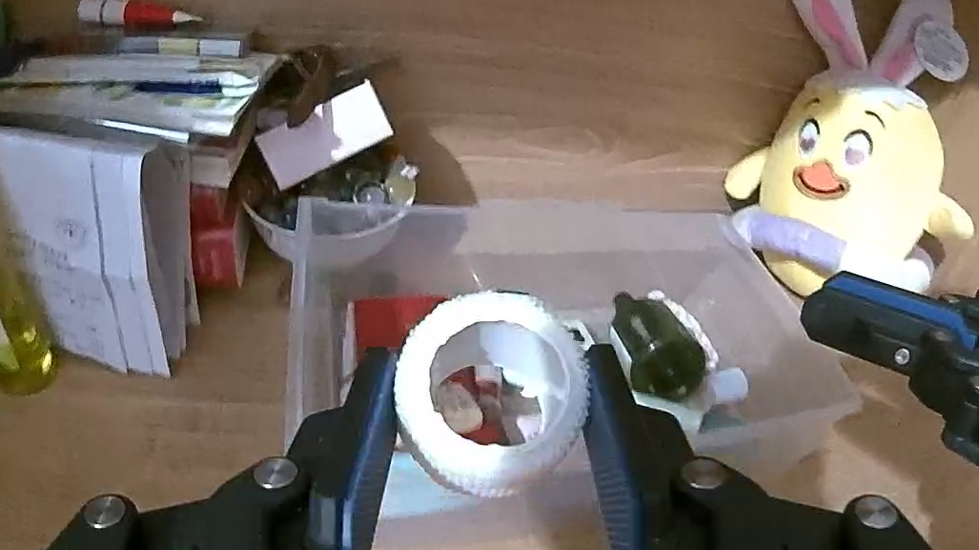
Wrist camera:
From the image, the width of the white ridged tape roll is estimated at 3.7 centimetres.
The camera depth at the white ridged tape roll is 11.1 centimetres.
